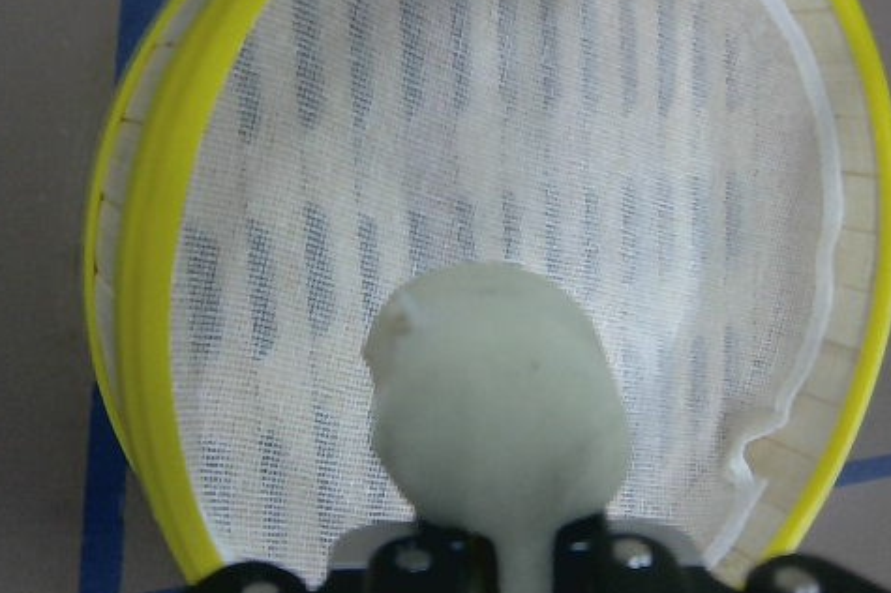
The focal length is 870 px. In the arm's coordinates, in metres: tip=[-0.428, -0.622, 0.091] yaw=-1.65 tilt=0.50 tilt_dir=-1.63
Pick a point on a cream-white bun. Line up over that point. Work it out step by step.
Cream-white bun: pixel (492, 404)
Where the gripper would land: (368, 391)
Error right in the image ≈ -0.013 m (as if seen from straight overhead; perspective puts the point's pixel right of the landing spot)
Error up in the image ≈ 0.023 m
Image right, in the arm's axes = (cos(yaw), sin(yaw)) = (cos(-1.65), sin(-1.65)) = (-0.079, -0.997)
Image up, in the arm's axes = (-sin(yaw), cos(yaw)) = (0.997, -0.079)
Move = error right * image right + error up * image up = -0.013 * (-0.079, -0.997) + 0.023 * (0.997, -0.079) = (0.024, 0.011) m
New position = tip + move = (-0.428, -0.622) + (0.024, 0.011) = (-0.404, -0.611) m
Length of the move = sqrt(0.024^2 + 0.011^2) = 0.026 m
Lined up to begin with (within 0.02 m)? 0.026 >= 0.02, so no
